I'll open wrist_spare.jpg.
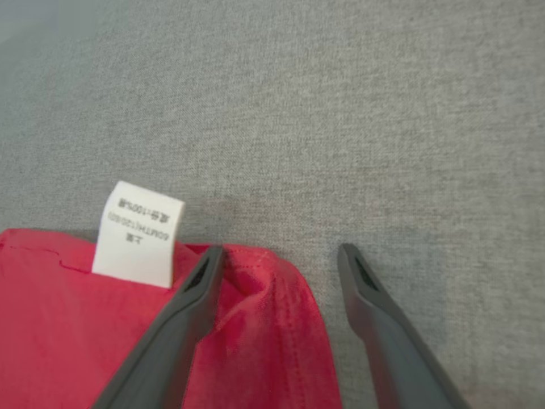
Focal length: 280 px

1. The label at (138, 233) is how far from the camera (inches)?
That's 3.3in.
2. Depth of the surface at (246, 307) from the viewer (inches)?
Its depth is about 3.5in.
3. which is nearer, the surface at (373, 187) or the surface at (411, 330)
the surface at (411, 330)
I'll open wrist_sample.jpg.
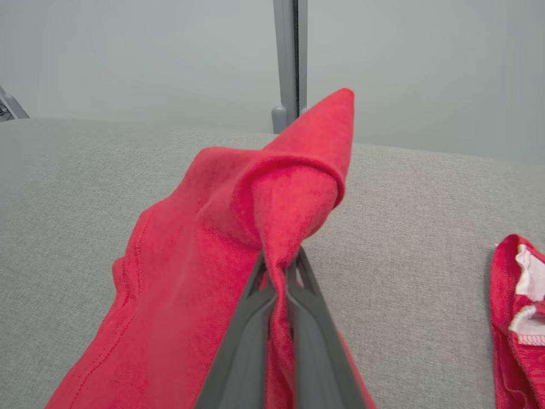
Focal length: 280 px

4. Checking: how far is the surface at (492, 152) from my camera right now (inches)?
That's 24.2in.
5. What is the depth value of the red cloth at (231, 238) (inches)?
The depth is 4.8in.
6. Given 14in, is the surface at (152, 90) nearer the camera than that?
no
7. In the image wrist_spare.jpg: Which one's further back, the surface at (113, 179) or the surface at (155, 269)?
The surface at (113, 179) lies farther out.
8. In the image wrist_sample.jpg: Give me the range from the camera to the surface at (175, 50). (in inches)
26.8in from the camera.
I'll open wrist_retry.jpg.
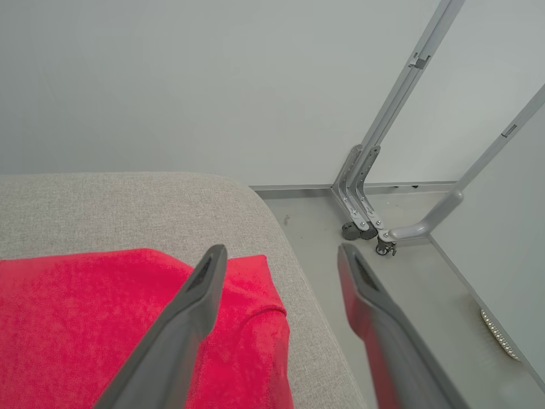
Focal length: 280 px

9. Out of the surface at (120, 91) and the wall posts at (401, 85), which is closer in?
The surface at (120, 91) is closer to the camera.
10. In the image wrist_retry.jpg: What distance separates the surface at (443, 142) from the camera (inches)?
It's 39.7in away.
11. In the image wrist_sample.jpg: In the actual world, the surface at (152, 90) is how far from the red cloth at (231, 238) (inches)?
Just about 31.1in.
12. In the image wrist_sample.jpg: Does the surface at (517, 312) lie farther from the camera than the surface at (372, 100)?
no
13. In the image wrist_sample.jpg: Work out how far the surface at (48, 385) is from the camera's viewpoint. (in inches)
I'd estimate 7.5in.
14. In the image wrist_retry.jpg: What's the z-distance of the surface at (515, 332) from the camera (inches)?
27.9in, roughly.
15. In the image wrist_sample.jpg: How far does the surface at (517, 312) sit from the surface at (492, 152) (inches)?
approx 22.4in
